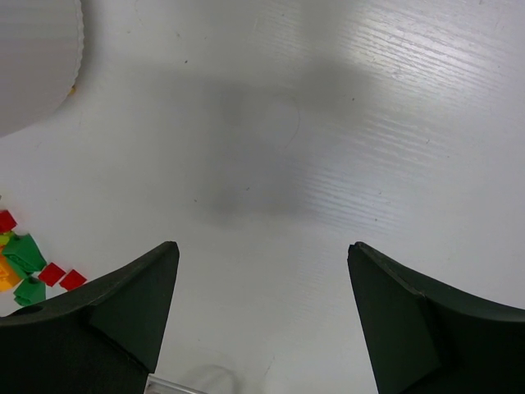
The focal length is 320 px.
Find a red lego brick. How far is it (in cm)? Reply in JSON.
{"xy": [52, 274], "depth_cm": 29.0}
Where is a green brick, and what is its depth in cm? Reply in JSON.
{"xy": [20, 250], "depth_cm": 27.2}
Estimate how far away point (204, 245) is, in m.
0.255
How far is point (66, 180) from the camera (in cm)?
24.5
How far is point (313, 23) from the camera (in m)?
0.171
